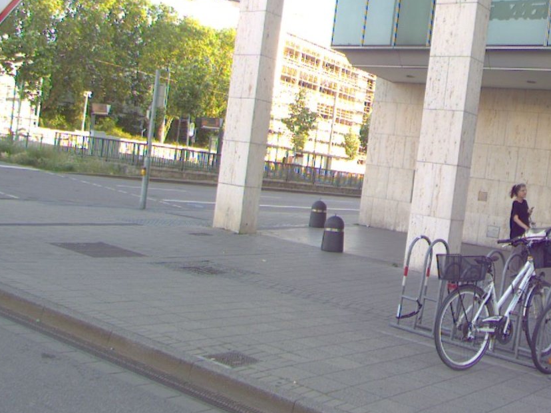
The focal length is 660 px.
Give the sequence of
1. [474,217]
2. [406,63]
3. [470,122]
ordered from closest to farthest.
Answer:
[470,122] → [406,63] → [474,217]

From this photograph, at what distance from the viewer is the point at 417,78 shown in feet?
56.6

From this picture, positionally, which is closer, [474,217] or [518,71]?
[518,71]

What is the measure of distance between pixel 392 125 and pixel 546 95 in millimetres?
4674

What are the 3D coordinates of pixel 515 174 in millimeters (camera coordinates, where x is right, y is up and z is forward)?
(6250, 801, 16407)

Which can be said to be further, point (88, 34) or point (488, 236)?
point (88, 34)

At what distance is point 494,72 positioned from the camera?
1455cm

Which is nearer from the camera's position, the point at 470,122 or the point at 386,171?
the point at 470,122

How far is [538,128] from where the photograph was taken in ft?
52.6

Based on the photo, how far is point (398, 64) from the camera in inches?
640

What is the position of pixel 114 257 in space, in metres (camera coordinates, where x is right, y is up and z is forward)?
(-2.23, -0.70, 10.15)

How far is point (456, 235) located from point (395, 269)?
1.25 meters

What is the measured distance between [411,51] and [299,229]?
16.8 ft

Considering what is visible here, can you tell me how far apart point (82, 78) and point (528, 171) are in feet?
241

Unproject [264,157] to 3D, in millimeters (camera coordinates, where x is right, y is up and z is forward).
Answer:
(-196, 1028, 14762)

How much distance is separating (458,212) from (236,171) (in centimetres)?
544

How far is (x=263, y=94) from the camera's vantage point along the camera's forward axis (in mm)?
14504

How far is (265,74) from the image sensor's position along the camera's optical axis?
47.6 feet

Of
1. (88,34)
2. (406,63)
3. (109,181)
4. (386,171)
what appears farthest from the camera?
(88,34)

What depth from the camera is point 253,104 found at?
14.5 m

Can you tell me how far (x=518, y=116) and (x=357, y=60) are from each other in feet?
14.7

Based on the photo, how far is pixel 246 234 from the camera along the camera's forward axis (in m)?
14.6

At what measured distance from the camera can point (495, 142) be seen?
16.8 meters
